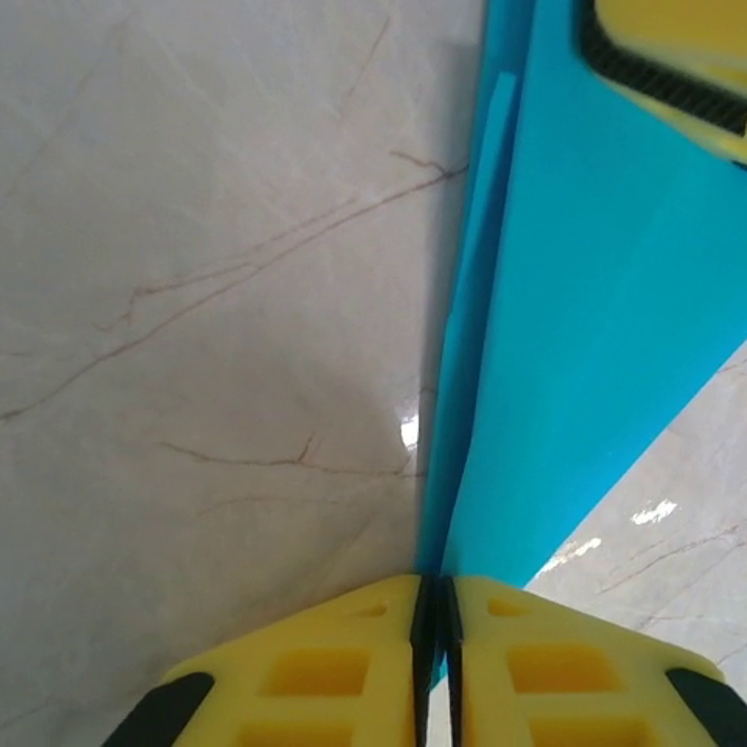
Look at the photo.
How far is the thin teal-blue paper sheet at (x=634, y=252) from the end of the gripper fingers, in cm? 6.2 centimeters
